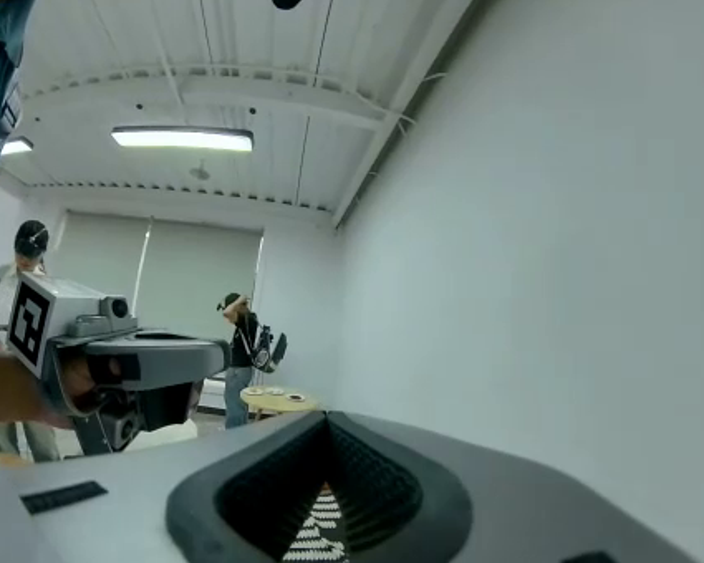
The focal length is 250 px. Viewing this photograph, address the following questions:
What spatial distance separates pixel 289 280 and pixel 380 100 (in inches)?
82.55

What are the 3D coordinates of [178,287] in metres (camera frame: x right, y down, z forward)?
(-2.193, 0.055, 2.731)

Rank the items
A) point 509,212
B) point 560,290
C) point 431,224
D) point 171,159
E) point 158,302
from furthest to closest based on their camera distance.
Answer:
point 158,302, point 171,159, point 431,224, point 509,212, point 560,290

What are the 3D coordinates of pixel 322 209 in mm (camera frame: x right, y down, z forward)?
(-374, -927, 3123)

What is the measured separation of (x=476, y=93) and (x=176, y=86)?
1635 mm

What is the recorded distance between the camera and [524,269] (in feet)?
2.062

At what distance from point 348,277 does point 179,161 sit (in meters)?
2.181

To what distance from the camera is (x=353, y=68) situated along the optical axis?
4.107 feet

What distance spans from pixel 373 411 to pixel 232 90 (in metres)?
2.251

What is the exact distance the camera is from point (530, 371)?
21.58 inches

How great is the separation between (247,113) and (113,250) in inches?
109.25

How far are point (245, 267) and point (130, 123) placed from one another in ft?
6.576

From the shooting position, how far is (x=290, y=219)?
3.047 meters

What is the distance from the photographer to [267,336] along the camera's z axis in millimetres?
2105

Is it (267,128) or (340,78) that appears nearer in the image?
(340,78)

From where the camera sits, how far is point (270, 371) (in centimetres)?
198.6

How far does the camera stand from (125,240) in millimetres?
2616

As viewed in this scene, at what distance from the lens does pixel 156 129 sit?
48.93 inches

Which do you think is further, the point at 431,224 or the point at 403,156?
the point at 403,156

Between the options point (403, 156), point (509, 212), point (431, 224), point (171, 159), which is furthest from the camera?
point (171, 159)

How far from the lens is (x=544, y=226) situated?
569 mm

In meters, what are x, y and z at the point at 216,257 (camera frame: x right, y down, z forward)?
(-1.726, -0.322, 2.913)

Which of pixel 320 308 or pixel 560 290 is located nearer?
pixel 560 290
